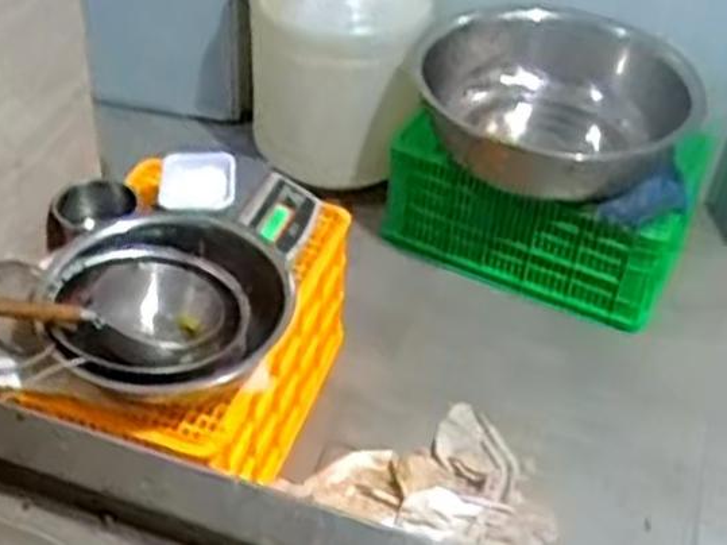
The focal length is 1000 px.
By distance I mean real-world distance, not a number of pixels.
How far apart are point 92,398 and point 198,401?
0.153m

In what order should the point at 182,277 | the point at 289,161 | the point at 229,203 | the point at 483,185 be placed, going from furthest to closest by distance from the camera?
the point at 289,161 → the point at 483,185 → the point at 229,203 → the point at 182,277

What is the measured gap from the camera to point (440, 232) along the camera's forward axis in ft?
8.163

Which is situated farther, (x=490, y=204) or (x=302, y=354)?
(x=490, y=204)

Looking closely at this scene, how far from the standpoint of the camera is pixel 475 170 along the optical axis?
229.2 cm

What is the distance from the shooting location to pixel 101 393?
1454mm

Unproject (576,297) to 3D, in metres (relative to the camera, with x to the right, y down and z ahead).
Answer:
(0.482, 0.056, 2.240)

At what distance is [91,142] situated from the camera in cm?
190.6

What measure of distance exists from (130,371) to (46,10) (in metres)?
0.665

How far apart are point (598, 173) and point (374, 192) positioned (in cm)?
83.6

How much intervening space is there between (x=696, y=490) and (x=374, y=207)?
126.4 cm

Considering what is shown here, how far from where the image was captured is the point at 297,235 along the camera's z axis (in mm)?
1952

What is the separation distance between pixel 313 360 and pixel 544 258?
2.377 ft

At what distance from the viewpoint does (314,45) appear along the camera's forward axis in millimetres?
2737

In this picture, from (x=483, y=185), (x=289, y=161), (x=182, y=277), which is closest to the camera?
(x=182, y=277)

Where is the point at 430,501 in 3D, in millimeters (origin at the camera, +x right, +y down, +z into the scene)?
(115, 390, 1697)

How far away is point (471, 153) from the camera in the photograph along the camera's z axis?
2.288 m

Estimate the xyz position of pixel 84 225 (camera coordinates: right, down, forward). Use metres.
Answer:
(-0.498, -0.083, 1.794)

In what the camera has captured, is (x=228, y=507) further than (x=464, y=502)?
No

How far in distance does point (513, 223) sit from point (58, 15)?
1105 mm

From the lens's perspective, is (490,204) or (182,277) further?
(490,204)

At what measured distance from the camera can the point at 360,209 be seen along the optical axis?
275.7 cm

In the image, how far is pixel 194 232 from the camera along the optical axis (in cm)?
169.5
